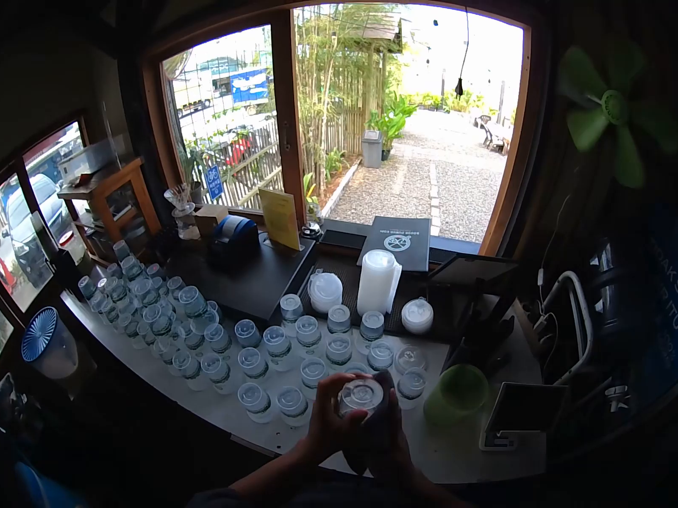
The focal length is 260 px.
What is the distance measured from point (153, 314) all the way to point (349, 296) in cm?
59.2

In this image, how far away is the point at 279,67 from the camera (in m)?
0.656

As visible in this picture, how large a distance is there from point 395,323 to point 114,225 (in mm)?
1142

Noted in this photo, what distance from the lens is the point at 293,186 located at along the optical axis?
37.29 inches

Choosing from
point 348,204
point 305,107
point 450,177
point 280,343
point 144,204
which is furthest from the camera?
point 450,177

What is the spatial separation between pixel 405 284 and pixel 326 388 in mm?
584

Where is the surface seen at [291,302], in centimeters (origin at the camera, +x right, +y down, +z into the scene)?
(-13.4, 13.6, 71.7)

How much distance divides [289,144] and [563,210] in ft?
3.034

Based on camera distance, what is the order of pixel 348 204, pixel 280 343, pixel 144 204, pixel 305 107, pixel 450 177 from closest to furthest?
pixel 280 343 < pixel 144 204 < pixel 305 107 < pixel 348 204 < pixel 450 177

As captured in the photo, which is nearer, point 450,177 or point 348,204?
point 348,204

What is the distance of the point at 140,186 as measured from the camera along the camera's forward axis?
2.828 ft

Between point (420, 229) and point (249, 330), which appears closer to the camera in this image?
point (249, 330)

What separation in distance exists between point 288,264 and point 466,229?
291.6cm

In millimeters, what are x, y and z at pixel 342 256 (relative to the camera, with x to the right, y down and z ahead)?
(15, 8, 980)

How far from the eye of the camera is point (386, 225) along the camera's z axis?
1055 millimetres

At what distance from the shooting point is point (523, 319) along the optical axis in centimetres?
70.8

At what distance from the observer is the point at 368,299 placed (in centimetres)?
74.4

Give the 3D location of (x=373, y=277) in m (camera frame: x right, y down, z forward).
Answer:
(0.094, 0.063, 0.697)

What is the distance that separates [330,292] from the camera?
2.467 ft

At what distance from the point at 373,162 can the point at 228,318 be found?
4.349m

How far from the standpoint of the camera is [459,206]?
11.652 ft

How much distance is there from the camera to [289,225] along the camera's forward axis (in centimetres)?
84.2

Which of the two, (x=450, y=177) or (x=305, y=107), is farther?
(x=450, y=177)
